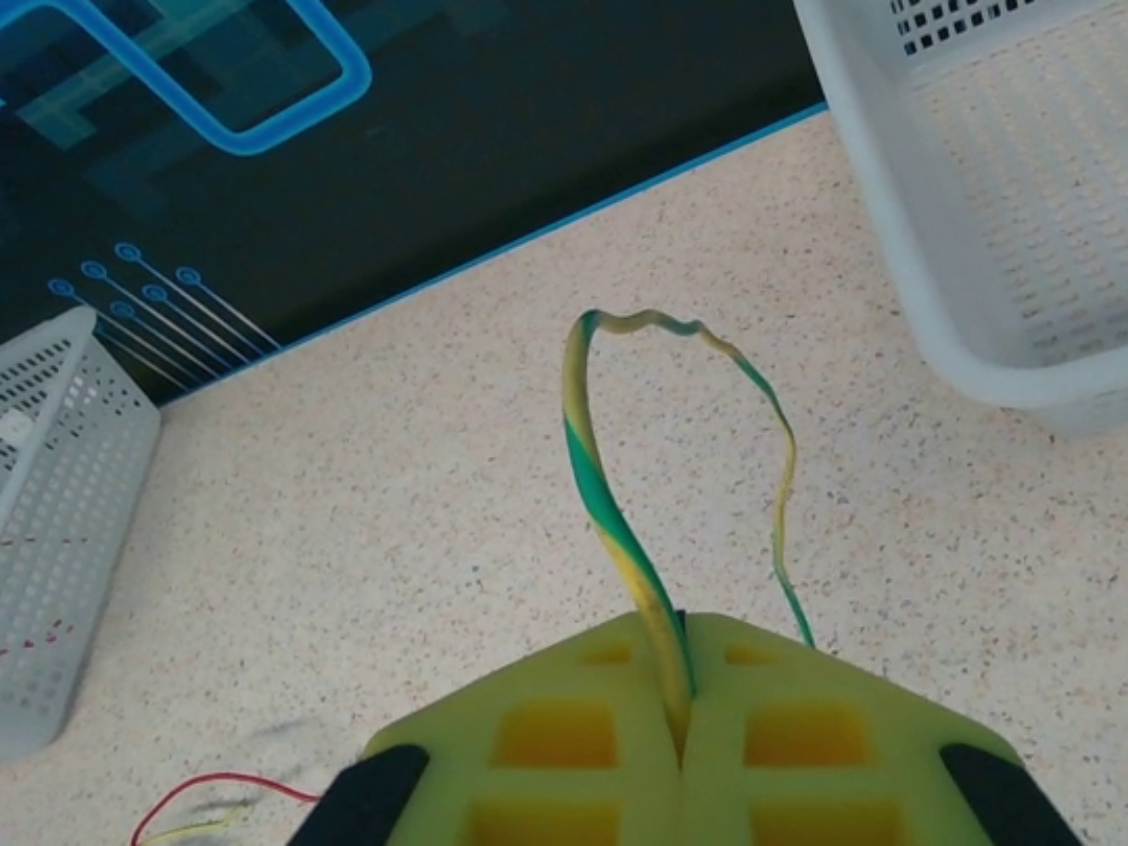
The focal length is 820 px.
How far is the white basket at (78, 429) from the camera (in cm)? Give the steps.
Real size ~ 27.8 cm
Edge pixels: (79, 308), (79, 675)
Size in pixels = 675 - 308 = 367 px
Distance = focal length * real size / size in pixels = 820 * 27.8 / 367 = 62.1 cm
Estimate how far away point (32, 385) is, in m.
0.678
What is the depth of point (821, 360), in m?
0.428
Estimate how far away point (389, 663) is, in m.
0.440
